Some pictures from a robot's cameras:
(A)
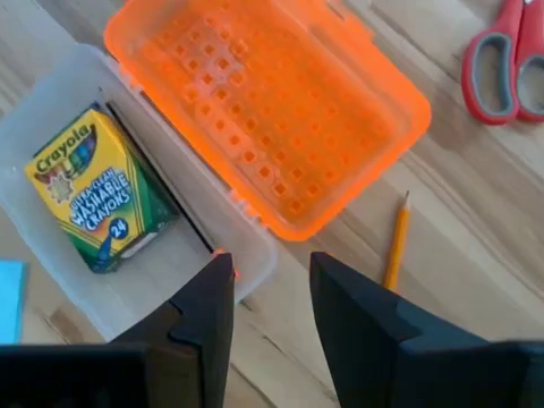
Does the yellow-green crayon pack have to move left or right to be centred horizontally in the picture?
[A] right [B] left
A
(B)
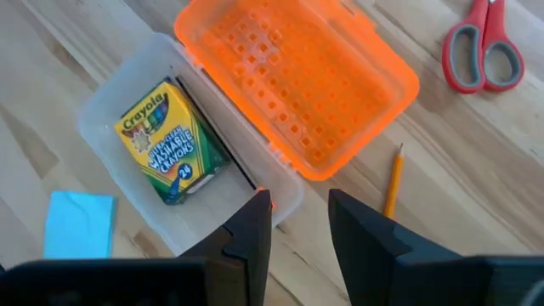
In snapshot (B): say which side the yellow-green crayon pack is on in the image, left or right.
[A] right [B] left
B
